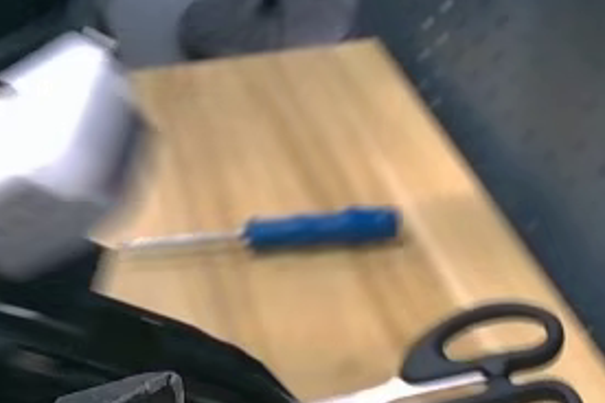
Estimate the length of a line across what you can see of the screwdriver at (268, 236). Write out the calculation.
Physical span ≈ 13.6 cm
Opposite edges: (153, 251), (396, 221)
Span in pixels = √((396 − 153)² + (251 − 221)²) = 245 px
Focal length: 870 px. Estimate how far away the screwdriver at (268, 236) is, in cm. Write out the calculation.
Distance from the camera = focal length × physical span ÷ span in pixels = 870 × 13.6 ÷ 245 = 48.3 cm
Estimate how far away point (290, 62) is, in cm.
64.3
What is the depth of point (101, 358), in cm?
23.7
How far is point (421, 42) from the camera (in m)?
0.628
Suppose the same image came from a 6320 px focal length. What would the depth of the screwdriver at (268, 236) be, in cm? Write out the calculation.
Distance from the camera = focal length × physical span ÷ span in pixels = 6320 × 13.6 ÷ 245 = 350.8 cm
